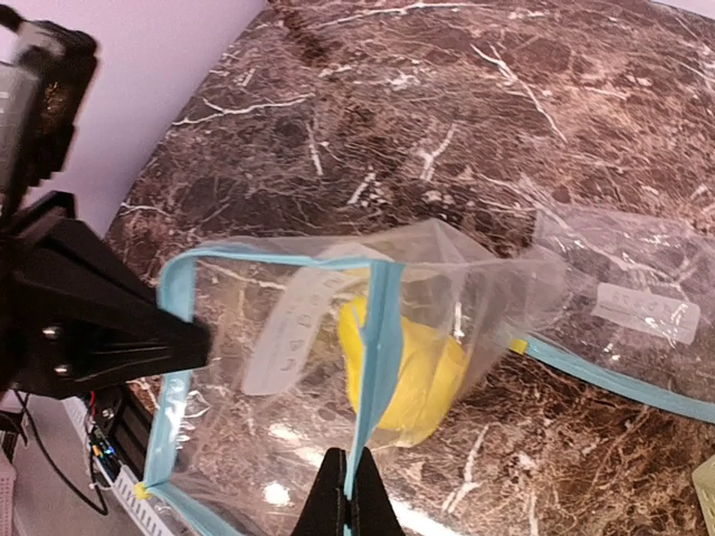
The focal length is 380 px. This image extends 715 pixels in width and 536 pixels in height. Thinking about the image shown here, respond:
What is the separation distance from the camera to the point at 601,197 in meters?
0.258

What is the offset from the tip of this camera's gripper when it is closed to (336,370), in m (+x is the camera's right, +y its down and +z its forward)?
(-0.009, 0.029, 0.207)

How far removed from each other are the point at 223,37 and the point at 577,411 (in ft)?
2.574

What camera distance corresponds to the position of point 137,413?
1.244 ft

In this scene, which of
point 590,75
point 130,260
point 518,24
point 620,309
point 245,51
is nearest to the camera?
point 620,309

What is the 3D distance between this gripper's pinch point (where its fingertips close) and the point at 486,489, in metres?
0.191

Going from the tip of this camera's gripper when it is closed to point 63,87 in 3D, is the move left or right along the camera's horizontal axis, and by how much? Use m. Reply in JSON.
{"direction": "left", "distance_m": 0.087}

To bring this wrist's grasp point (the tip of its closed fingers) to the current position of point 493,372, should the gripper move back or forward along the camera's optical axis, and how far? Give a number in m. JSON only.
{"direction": "forward", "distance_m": 0.159}

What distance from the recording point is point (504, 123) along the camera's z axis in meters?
0.317

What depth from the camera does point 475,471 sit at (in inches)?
9.13

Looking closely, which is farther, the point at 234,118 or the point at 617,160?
the point at 234,118

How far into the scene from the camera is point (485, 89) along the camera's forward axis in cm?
33.9

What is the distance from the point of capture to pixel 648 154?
0.248 metres

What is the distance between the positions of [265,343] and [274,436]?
84mm

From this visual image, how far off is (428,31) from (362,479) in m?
0.480

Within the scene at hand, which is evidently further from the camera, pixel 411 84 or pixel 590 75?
pixel 411 84

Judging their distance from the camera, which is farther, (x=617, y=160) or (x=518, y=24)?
(x=518, y=24)

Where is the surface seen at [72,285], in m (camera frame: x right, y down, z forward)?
(-0.096, 0.006, 0.110)

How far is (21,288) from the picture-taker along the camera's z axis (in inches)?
3.83

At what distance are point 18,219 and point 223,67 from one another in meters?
0.566

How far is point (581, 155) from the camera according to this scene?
276 mm

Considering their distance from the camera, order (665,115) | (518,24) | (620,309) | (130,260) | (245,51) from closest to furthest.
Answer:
(620,309)
(665,115)
(518,24)
(130,260)
(245,51)

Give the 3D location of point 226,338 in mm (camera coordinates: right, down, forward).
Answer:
(-119, 69, 360)

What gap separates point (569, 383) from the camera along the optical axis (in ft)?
0.743

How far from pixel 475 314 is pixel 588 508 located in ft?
0.538

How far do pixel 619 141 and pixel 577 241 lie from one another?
0.111 meters

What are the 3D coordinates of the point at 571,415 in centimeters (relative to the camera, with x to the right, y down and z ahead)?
(15.3, 10.0, 21.8)
